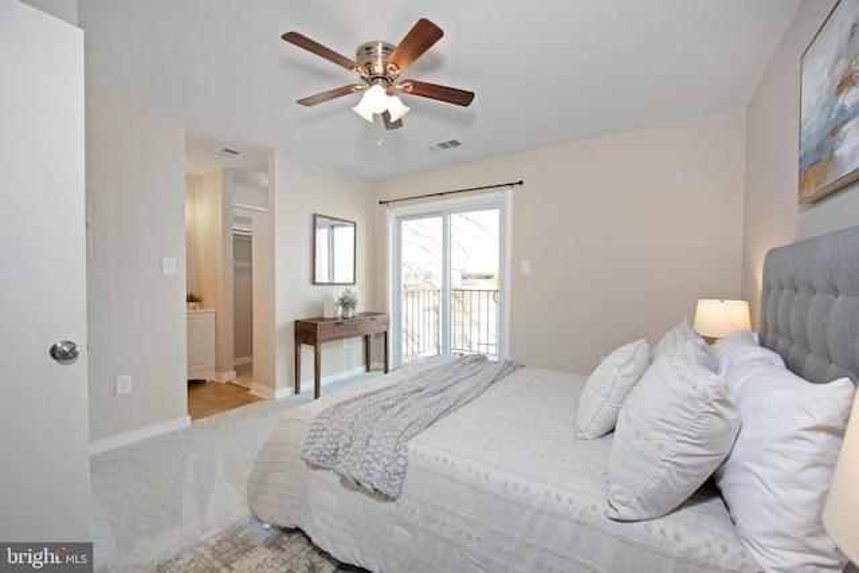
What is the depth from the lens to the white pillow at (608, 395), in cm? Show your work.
Edge pixels: (636, 340), (582, 439)
Real size across the view: about 44.3 cm
Apparent size = sqrt((636 - 582)^2 + (439 - 340)^2) = 113 px
Focal length: about 350 px
Depth = focal length * real size / apparent size = 350 * 44.3 / 113 = 137.2 cm
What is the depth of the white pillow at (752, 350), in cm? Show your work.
Edge pixels: (716, 367), (782, 358)
Real size across the view: about 26.9 cm
Apparent size = sqrt((782 - 716)^2 + (367 - 358)^2) = 67 px
Depth = focal length * real size / apparent size = 350 * 26.9 / 67 = 140.5 cm
